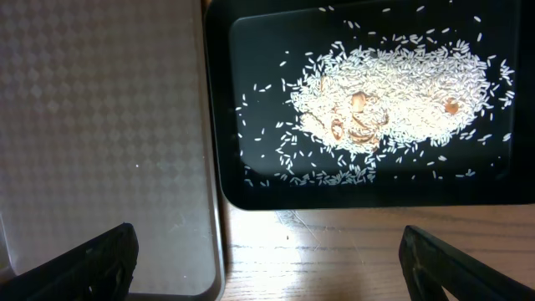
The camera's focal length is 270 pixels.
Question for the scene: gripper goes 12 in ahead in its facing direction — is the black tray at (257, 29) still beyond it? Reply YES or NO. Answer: NO
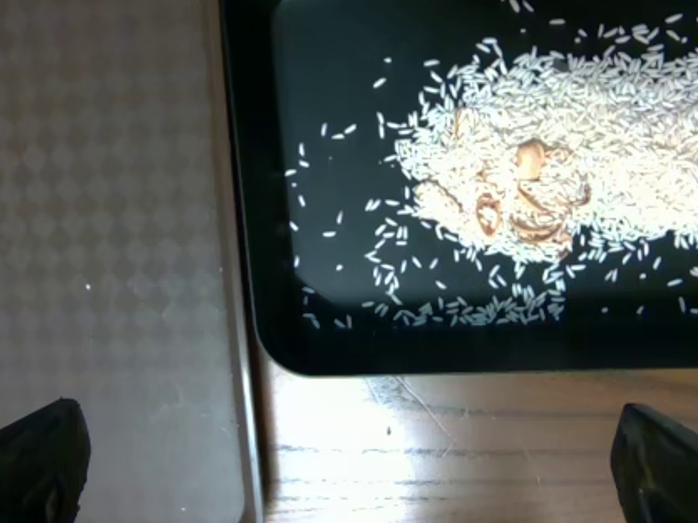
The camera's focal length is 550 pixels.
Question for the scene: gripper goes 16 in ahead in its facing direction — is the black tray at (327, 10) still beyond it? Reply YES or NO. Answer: NO
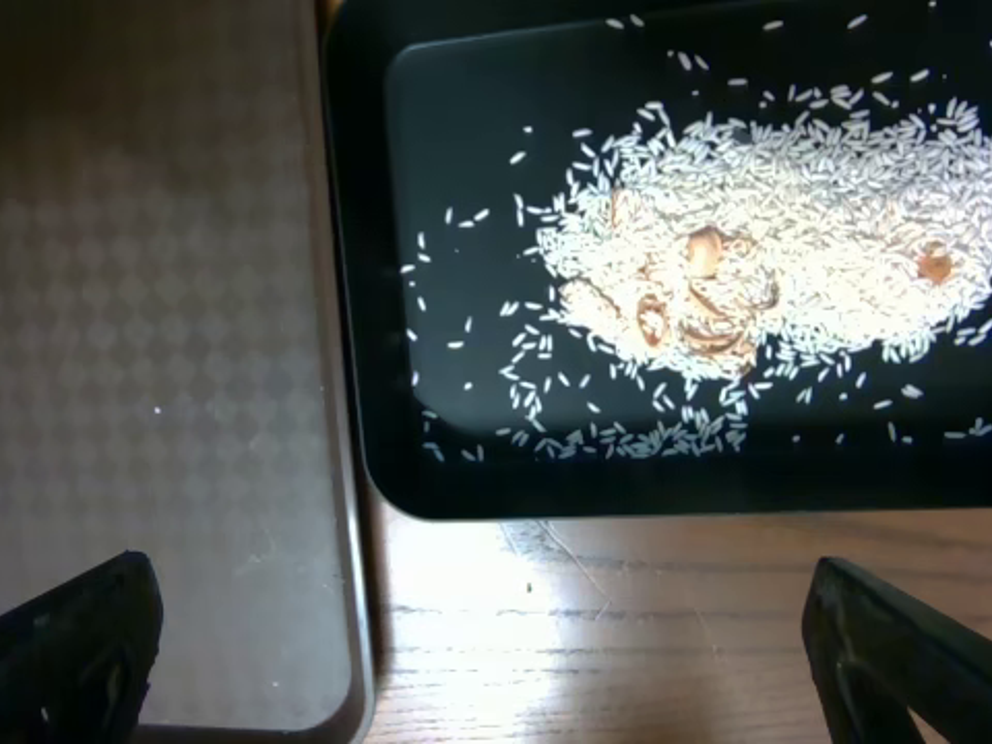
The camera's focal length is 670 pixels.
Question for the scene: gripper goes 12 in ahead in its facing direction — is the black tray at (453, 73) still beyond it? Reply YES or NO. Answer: NO
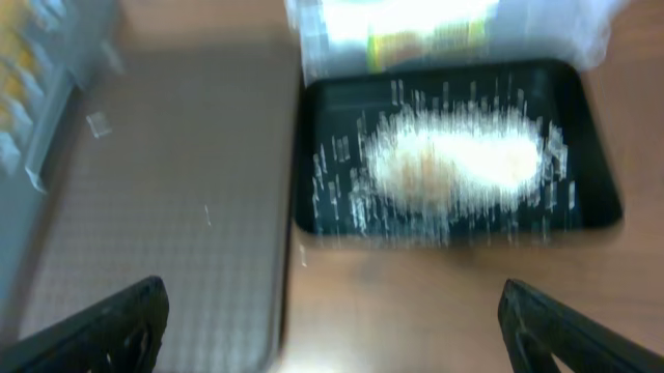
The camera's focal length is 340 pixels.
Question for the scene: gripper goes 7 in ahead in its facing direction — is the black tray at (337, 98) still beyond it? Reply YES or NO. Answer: YES
